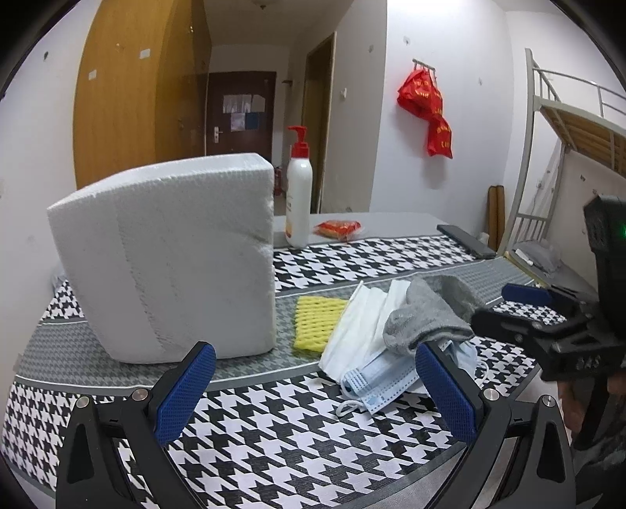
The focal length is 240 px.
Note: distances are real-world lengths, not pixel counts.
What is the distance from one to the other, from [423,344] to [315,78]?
9.671ft

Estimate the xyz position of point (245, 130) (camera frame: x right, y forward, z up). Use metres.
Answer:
(-1.057, 3.116, 2.160)

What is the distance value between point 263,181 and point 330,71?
2.25 meters

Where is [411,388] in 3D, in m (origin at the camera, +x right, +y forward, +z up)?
(0.075, 0.160, -0.089)

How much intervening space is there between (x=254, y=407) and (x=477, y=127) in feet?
7.25

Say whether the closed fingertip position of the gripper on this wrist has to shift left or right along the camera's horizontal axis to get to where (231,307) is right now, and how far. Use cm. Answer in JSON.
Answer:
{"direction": "left", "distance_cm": 6.2}

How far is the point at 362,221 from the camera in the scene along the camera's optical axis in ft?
1.78

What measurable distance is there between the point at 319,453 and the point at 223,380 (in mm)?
101

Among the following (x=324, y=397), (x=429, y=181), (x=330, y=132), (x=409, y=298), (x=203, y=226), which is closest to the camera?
(x=203, y=226)

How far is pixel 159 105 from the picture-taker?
0.88 metres

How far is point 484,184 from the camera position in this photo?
5.497ft

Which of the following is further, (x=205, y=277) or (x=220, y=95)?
(x=220, y=95)

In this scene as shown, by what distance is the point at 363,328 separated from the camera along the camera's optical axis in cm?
22.3

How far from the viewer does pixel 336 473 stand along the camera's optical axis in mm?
122

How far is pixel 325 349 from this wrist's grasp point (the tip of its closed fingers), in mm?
72

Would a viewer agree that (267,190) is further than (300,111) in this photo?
No

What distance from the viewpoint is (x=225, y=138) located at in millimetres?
3067

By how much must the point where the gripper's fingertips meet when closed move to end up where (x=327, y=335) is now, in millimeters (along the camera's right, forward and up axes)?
(12, 88, -24)

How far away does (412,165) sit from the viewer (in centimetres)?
138.1

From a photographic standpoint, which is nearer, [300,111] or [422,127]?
[422,127]

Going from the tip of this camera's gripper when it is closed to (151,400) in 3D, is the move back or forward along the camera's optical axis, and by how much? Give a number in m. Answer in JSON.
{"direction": "back", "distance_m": 0.070}

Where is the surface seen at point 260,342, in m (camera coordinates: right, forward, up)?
(-0.047, 0.200, -0.060)

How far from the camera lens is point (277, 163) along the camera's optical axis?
11.670 feet

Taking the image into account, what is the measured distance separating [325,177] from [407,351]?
211.2cm

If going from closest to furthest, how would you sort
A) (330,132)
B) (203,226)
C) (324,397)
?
(203,226) < (324,397) < (330,132)

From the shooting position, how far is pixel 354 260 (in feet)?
1.24

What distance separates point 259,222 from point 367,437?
0.565ft
